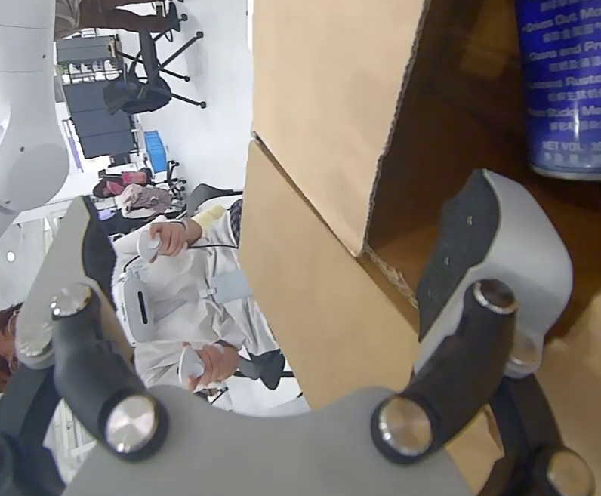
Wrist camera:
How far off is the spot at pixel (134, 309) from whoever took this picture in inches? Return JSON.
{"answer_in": 35.3}
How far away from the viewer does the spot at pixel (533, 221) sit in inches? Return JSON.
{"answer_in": 3.3}
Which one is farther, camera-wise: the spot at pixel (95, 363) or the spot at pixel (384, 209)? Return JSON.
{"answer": "spot at pixel (384, 209)"}
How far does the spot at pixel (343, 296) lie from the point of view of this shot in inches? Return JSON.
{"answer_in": 7.0}
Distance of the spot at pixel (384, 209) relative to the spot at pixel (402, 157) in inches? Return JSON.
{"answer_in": 1.6}
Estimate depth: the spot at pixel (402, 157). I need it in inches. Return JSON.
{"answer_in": 7.4}
